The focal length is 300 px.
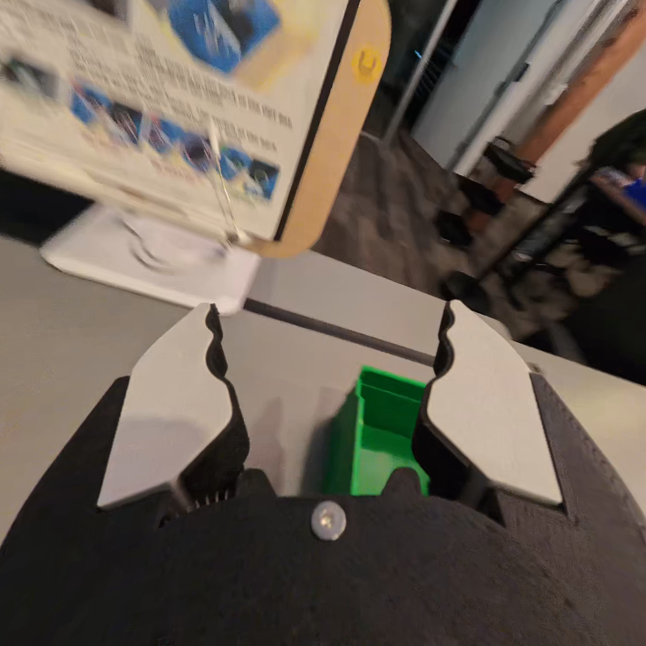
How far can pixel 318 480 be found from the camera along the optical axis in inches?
12.44

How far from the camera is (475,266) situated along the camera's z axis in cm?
236.8

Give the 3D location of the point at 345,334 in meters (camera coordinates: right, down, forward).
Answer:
(0.036, 0.016, 0.452)

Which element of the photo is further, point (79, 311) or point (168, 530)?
point (79, 311)

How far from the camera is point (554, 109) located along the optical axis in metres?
2.061

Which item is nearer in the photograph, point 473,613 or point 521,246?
point 473,613

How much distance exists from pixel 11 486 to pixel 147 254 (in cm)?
26.7

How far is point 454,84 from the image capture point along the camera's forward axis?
11.514 feet

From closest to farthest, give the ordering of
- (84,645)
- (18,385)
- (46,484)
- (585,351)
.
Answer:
(84,645), (46,484), (18,385), (585,351)

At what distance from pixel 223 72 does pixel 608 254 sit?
296.9 centimetres

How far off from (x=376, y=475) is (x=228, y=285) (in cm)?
30.8

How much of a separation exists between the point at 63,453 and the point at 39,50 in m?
0.318

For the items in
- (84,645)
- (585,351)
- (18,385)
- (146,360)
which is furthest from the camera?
(585,351)

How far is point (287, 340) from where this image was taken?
40.6 centimetres

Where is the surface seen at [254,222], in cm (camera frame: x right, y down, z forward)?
(-6.5, -9.7, 28.4)

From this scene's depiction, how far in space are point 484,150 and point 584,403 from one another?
2.112m

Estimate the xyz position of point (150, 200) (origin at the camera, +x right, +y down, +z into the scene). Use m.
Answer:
(-0.155, -0.111, 0.269)

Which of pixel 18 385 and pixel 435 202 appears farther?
pixel 435 202

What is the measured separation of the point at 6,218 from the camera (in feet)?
1.199

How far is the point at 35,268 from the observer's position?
342 millimetres

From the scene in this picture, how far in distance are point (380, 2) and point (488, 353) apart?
281mm

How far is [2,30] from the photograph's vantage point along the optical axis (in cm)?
21.5

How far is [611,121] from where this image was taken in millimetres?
3507
